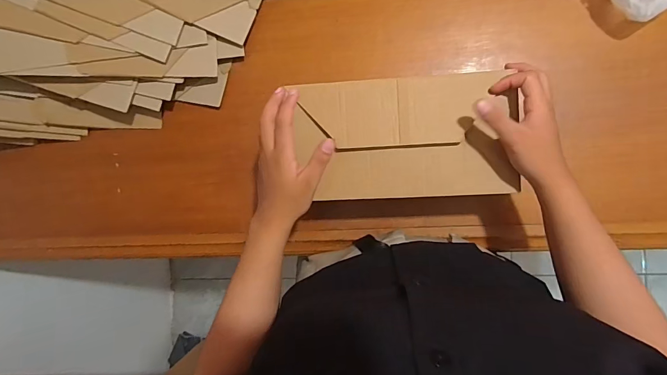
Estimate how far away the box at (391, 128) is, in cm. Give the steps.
Edge pixels: (288, 86), (514, 72)
Real size: about 26.5 cm
Size in pixels = sqrt((514 - 288)^2 + (86 - 72)^2) = 226 px
Focal length: about 370 px
Distance from the camera = focal length * real size / size in pixels = 370 * 26.5 / 226 = 43.4 cm
